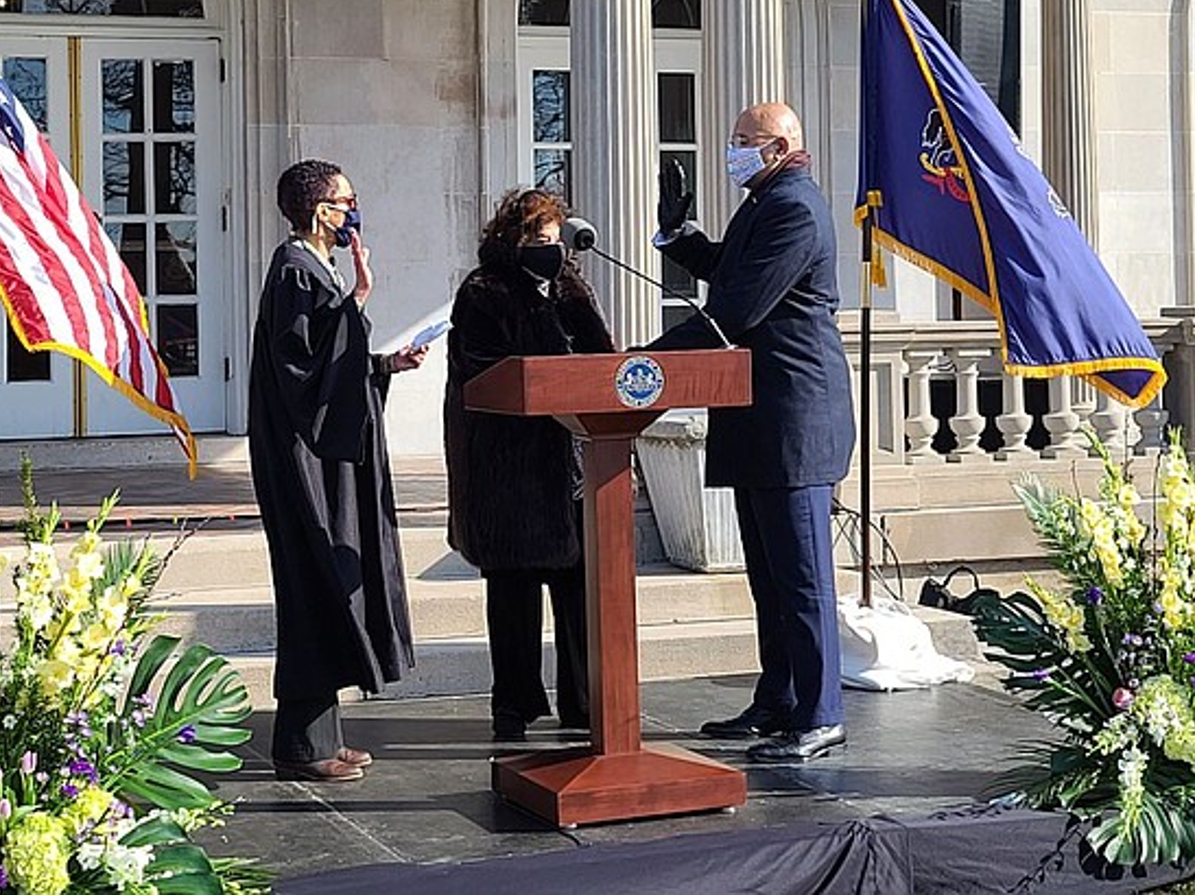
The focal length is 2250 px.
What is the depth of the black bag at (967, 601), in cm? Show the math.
Edges: (923, 581), (997, 598)
Physical size ≈ 33.3 cm
Apparent size = √((997 − 923)² + (598 − 581)²) = 76 px
Distance from the camera = focal length × physical size ÷ apparent size = 2250 × 33.3 ÷ 76 = 985.9 cm
